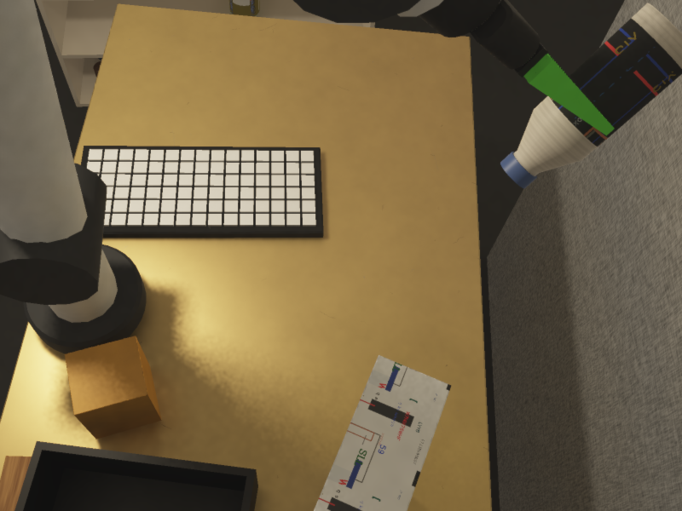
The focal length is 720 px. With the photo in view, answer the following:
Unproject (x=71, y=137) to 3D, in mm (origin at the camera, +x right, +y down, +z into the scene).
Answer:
(-662, -290, 1761)

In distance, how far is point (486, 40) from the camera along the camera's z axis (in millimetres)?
451

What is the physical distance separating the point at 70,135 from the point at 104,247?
1061 mm

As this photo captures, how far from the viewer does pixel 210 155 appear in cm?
91.7

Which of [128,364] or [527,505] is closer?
[128,364]

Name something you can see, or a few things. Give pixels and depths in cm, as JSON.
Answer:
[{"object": "block", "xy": [112, 387], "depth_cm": 68.7}, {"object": "bottle", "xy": [609, 88], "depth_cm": 53.6}, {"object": "keyboard", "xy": [209, 191], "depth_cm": 89.1}]

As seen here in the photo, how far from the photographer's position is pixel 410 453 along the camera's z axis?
45.8 cm

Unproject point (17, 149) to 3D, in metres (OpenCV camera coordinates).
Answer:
(-0.230, -0.075, 0.509)

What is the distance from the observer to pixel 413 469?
1.486 feet

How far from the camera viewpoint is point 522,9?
2.090 metres

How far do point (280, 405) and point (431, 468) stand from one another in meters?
0.175

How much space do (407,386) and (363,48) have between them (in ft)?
2.248

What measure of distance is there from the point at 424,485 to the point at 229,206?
39.6 cm

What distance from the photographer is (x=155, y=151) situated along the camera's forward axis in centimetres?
91.0

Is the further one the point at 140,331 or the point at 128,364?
the point at 140,331

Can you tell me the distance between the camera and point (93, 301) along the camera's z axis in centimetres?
74.7

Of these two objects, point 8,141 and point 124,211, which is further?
point 124,211

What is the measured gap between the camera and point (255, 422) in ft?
2.535
